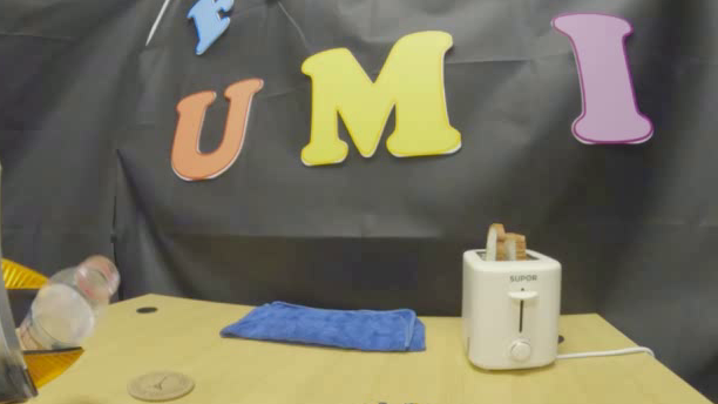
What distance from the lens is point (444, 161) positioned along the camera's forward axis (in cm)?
68.8

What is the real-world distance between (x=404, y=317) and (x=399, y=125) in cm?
42.7

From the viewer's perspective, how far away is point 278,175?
852 mm

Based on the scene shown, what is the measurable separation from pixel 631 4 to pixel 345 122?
0.68 m

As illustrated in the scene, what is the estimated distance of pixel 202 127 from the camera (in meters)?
0.98

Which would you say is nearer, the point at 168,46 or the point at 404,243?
the point at 404,243

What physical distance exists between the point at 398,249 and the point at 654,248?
0.49m

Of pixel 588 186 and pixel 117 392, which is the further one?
pixel 588 186

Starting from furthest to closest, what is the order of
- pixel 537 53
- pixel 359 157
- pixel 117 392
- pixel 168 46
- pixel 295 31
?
pixel 168 46
pixel 295 31
pixel 359 157
pixel 537 53
pixel 117 392

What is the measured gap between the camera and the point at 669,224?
0.48 meters

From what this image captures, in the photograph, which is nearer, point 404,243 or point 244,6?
point 404,243

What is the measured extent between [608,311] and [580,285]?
0.275 ft

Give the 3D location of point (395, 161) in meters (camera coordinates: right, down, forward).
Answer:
(0.072, -0.092, 0.739)

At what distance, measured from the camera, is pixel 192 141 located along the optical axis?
974 millimetres

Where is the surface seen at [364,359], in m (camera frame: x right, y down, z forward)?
(0.003, 0.264, 0.508)

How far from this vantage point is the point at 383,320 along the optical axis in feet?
2.17

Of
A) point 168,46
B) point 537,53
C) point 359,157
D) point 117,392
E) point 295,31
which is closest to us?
point 117,392

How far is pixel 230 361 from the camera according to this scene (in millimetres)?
500

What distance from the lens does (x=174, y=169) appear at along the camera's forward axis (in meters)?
0.99

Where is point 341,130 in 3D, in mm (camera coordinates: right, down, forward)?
(-39, -176, 800)

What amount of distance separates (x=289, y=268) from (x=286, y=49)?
0.63 metres

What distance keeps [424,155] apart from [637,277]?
484mm

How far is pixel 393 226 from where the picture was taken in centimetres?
72.8
